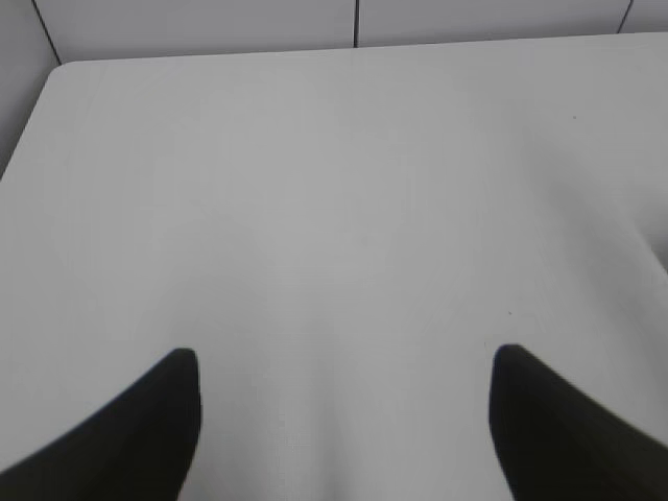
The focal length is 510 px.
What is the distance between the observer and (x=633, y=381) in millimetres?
366

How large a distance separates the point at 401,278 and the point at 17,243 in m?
0.344

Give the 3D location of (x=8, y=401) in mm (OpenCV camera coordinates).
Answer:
(-228, 118, 363)

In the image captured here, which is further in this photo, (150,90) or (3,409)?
(150,90)

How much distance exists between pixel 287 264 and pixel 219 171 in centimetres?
14.7

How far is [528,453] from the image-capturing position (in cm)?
10.0

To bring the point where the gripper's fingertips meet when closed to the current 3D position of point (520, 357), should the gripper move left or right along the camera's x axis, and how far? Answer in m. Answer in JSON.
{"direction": "right", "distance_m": 0.037}

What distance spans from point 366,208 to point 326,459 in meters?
0.233

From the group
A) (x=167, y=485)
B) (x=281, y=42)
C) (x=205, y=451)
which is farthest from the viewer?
(x=281, y=42)

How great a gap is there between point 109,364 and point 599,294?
384 millimetres

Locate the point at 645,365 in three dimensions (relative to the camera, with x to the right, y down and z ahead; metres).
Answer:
(0.224, 0.095, 0.373)

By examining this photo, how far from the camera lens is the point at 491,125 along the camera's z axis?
0.572 meters

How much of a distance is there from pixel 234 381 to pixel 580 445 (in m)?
0.319

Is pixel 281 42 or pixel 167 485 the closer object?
pixel 167 485

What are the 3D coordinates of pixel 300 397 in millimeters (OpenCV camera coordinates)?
(-24, 115, 362)

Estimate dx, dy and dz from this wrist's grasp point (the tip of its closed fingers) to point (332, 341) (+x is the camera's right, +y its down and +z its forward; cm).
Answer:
(-0.4, 4.7, 27.2)

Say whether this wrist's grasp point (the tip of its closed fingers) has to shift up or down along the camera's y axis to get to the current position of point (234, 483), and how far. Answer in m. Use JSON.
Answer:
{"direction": "down", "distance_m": 0.122}

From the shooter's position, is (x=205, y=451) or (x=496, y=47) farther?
(x=496, y=47)

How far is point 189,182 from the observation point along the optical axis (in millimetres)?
519

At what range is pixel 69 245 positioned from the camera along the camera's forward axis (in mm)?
462

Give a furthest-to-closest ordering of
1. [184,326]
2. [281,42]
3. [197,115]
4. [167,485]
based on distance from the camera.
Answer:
[281,42] > [197,115] > [184,326] > [167,485]

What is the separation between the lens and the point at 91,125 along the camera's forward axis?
58.8 centimetres

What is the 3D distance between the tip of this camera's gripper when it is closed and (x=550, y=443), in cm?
4.6

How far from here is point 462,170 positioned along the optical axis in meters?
0.523

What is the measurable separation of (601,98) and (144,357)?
561 mm

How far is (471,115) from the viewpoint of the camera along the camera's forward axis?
0.587m

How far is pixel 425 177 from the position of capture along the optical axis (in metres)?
0.517
